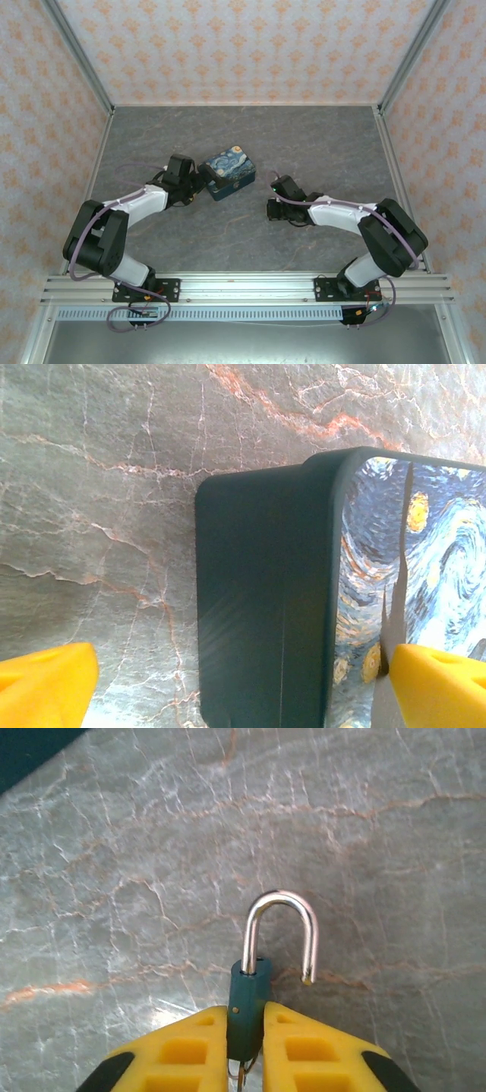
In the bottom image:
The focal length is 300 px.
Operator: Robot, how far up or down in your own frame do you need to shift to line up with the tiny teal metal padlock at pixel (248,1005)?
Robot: Target offset 0.4 inches up.
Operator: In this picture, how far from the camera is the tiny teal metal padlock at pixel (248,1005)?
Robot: 3.4 inches.
